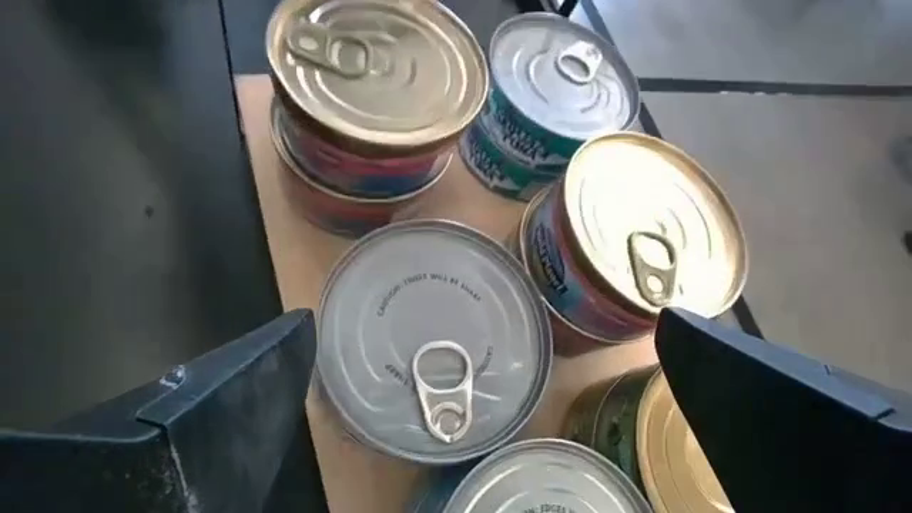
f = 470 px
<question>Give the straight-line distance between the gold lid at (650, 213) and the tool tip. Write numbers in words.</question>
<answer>twelve centimetres</answer>
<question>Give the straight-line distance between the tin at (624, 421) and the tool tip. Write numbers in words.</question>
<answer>eleven centimetres</answer>
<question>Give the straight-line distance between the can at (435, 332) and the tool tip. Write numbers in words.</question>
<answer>six centimetres</answer>
